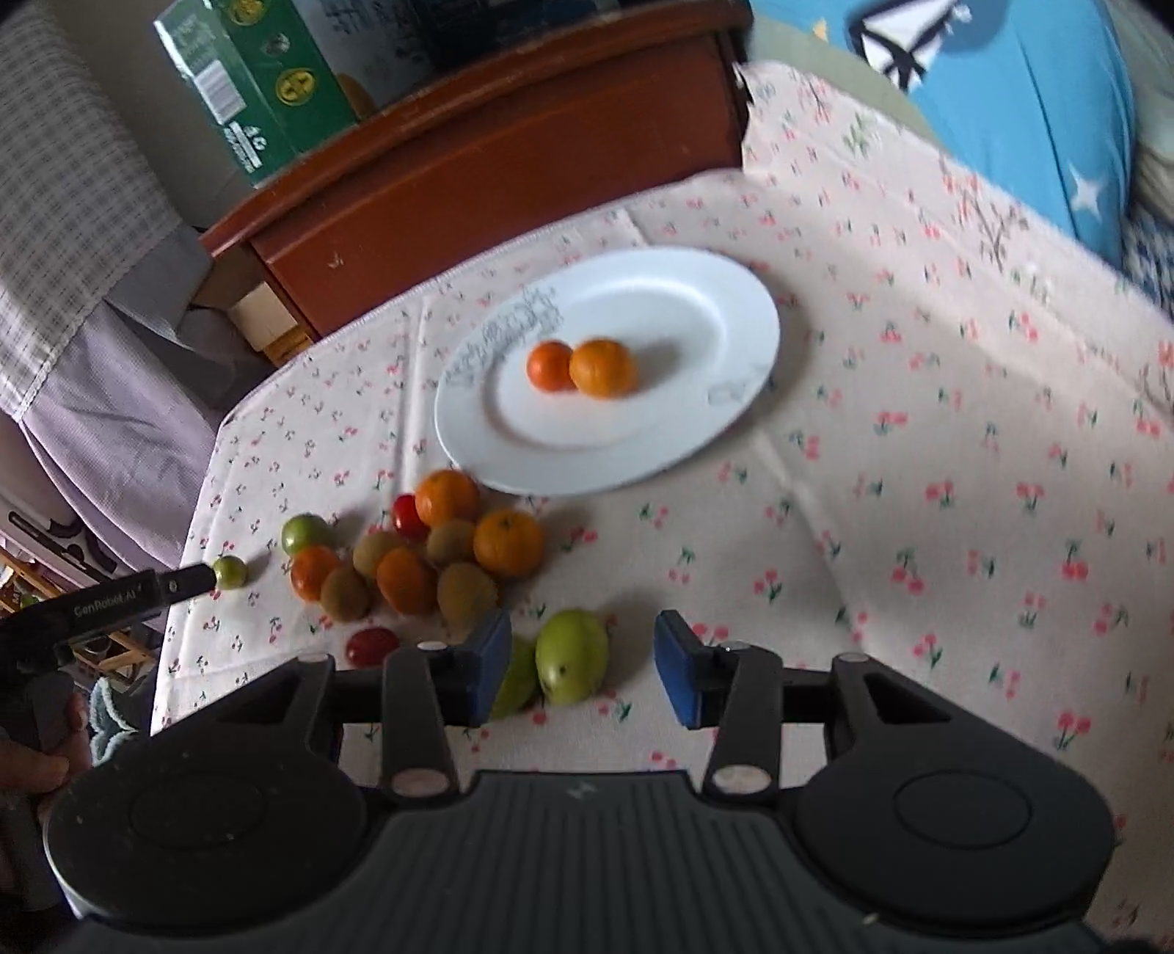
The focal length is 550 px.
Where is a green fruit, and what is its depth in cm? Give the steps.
Pixel: (572, 641)
Edge pixels: (572, 610), (572, 703)
Size in pixels = 703 - 610 = 93 px
Physical size: about 3.5 cm
Depth = focal length * physical size / size in pixels = 550 * 3.5 / 93 = 20.7 cm
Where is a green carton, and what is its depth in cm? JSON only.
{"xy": [283, 114], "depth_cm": 30.1}
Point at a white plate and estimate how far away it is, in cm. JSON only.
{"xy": [698, 323], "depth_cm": 30.4}
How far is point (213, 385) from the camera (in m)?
0.572
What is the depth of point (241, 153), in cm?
31.8
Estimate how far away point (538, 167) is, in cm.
39.5
